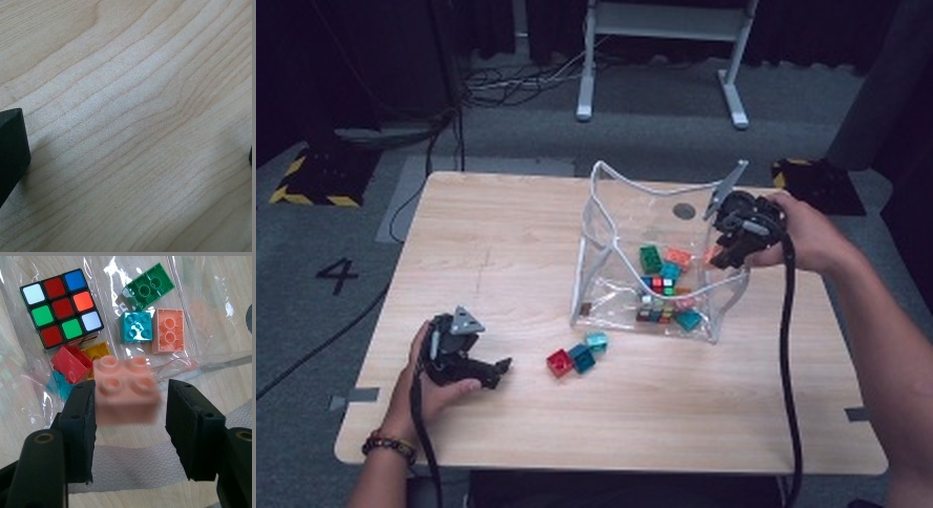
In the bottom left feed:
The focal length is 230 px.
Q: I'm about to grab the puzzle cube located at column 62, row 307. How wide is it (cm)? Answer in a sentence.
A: From the image, the width of the puzzle cube located at column 62, row 307 is estimated at 5.3 cm.
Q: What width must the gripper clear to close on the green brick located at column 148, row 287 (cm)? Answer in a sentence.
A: The real width of the green brick located at column 148, row 287 is roughly 3.2 cm.
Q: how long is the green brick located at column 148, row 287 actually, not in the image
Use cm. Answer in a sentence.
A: The longest measurement of the green brick located at column 148, row 287 is around 5.0 cm.
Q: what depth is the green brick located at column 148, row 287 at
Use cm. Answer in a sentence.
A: The green brick located at column 148, row 287 is at a depth of 24.6 cm.
